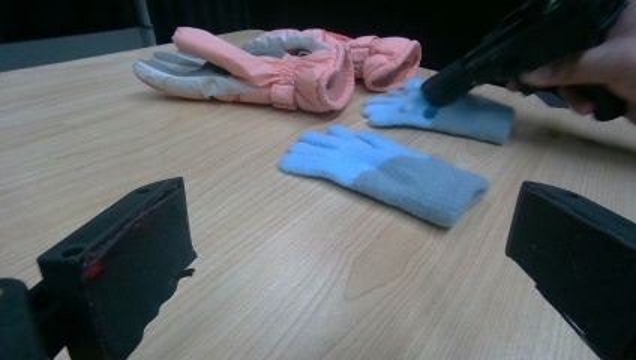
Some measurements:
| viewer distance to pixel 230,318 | 139 mm |
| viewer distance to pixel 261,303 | 145 mm |
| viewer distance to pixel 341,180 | 213 mm |
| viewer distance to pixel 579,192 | 226 mm |
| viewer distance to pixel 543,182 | 234 mm |
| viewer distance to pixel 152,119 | 290 mm |
